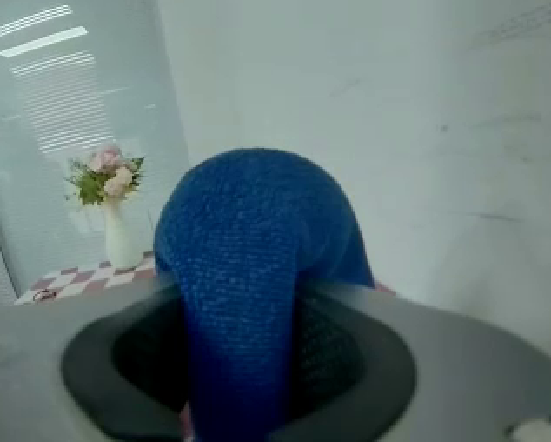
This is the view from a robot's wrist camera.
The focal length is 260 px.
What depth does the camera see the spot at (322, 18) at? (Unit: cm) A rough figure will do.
The camera is 32 centimetres from the spot at (322, 18).

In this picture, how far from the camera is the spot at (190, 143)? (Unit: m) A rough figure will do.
The depth is 1.10 metres.

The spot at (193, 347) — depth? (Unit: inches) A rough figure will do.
About 3 inches.

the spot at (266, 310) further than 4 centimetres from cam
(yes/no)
Yes

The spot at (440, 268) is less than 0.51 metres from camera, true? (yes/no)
Yes

